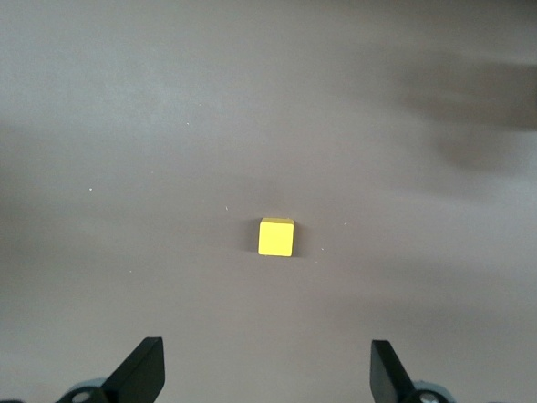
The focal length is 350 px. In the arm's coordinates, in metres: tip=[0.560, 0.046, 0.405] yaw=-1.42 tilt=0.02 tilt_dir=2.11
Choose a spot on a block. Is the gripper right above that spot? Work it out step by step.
Block: pixel (275, 237)
Spot straight below the gripper: (289, 230)
Gap right in the picture ≈ -0.021 m
Gap up in the picture ≈ -0.010 m
Picture right, in the arm's axes = (cos(yaw), sin(yaw)) = (cos(-1.42), sin(-1.42)) = (0.150, -0.989)
Picture up, in the arm's axes = (-sin(yaw), cos(yaw)) = (0.989, 0.150)
Move = gap right × picture right + gap up × picture up = -0.021 × (0.150, -0.989) + (-0.010) × (0.989, 0.150) = (-0.013, 0.019) m
Target = tip + move = (0.560, 0.046) + (-0.013, 0.019) = (0.547, 0.065) m
Length of the move = √((-0.013)² + 0.019²) = 0.023 m
Lined up (within 0.02 m)? 0.023 ≥ 0.02, so no
